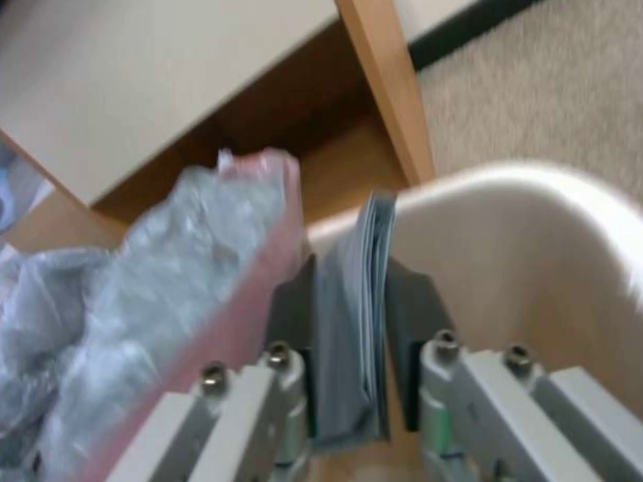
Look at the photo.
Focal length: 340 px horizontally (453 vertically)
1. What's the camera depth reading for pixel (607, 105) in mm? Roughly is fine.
The camera is 456 millimetres from pixel (607, 105).
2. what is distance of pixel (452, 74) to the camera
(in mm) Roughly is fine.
It's roughly 653 millimetres from the lens.
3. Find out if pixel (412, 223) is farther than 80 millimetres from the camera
yep
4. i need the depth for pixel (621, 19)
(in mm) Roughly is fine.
Around 505 millimetres.
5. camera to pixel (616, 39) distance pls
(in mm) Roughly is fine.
About 494 millimetres from the camera.
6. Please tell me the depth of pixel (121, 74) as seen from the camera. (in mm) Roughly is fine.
331 millimetres, roughly.
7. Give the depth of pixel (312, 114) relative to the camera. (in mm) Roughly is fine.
670 millimetres, roughly.
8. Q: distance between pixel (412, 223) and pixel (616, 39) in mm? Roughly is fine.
My estimate is 526 millimetres.
